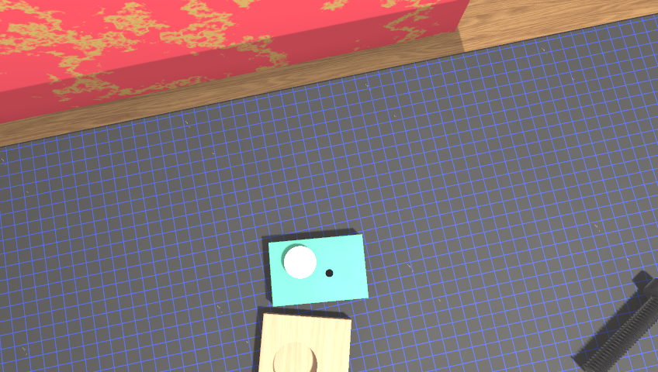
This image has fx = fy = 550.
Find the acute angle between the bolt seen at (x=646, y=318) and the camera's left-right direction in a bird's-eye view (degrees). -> About 42°
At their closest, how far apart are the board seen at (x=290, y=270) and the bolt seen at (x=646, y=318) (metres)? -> About 0.179 metres
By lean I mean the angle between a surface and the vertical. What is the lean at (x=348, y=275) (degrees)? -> About 90°
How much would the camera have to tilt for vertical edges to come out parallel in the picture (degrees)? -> About 80°
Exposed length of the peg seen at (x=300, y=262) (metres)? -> About 0.008 metres
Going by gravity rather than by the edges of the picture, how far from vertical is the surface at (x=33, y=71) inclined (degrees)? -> About 0°
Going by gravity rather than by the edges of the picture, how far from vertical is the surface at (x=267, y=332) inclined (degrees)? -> About 90°
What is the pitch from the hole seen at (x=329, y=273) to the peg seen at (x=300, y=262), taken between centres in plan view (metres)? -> About 0.025 metres
